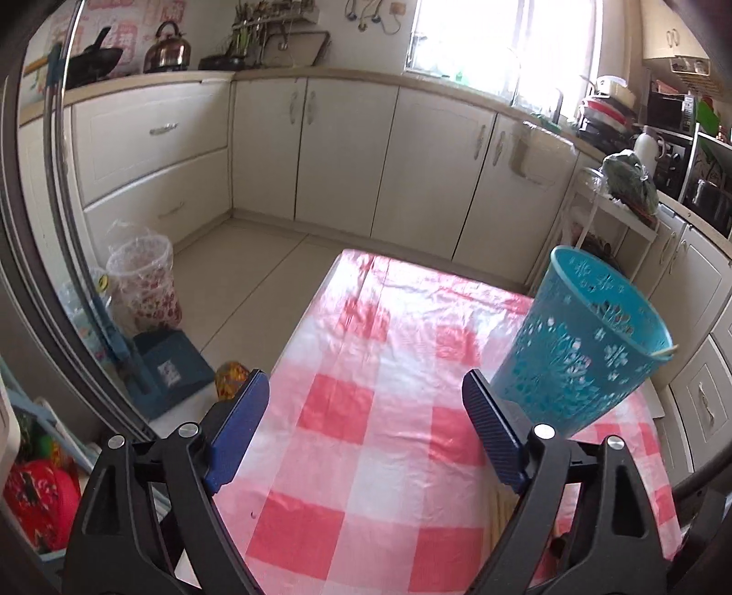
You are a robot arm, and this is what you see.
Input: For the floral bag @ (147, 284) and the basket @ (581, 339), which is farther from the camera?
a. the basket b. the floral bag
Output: b. the floral bag
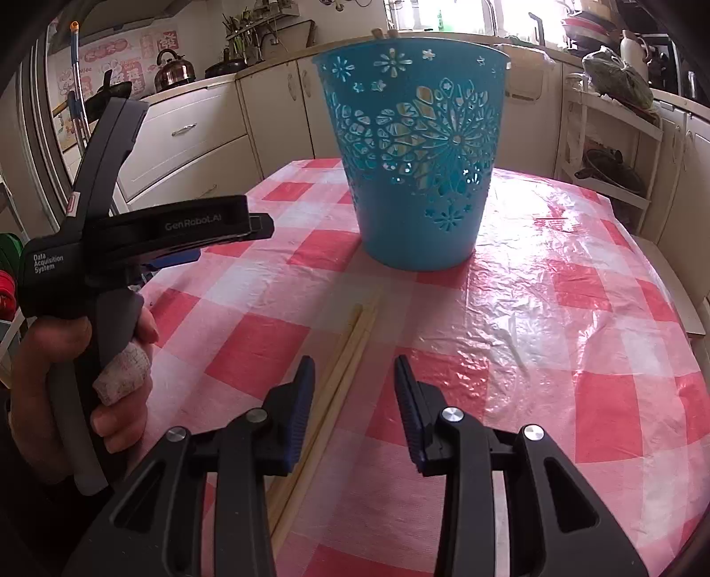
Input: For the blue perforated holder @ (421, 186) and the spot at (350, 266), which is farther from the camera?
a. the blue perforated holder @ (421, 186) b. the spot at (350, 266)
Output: b. the spot at (350, 266)
